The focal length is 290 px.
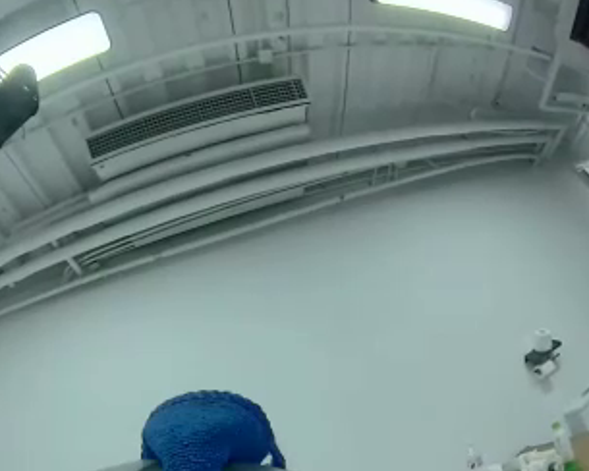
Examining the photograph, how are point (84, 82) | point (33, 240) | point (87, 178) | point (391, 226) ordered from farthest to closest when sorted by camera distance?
1. point (391, 226)
2. point (87, 178)
3. point (33, 240)
4. point (84, 82)

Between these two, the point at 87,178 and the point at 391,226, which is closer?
the point at 87,178

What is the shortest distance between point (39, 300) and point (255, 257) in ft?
5.48

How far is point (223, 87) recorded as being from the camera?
1742mm

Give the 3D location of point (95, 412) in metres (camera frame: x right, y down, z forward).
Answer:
(-1.035, 0.920, 1.106)

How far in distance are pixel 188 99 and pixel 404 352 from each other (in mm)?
1789

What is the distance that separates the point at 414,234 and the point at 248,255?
1.18 meters

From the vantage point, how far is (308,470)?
3.484ft

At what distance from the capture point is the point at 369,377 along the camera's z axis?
4.636ft

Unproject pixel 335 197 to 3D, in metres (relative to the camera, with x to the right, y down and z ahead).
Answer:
(0.286, -0.266, 2.187)

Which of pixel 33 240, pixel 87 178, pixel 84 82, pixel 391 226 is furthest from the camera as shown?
pixel 391 226

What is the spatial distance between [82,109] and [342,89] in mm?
1662

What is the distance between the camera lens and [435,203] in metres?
2.44

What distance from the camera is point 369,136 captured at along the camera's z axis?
2.01 m

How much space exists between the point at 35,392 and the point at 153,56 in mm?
2027

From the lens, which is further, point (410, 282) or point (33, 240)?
point (410, 282)

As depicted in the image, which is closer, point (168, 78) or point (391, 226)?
point (168, 78)

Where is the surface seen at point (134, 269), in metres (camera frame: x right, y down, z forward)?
(-1.102, 0.195, 1.826)

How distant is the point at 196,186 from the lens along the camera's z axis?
1.66 m

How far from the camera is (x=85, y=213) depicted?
4.657 feet

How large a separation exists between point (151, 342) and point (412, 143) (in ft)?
7.59

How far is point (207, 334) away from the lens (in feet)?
4.96

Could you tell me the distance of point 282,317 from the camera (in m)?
1.63
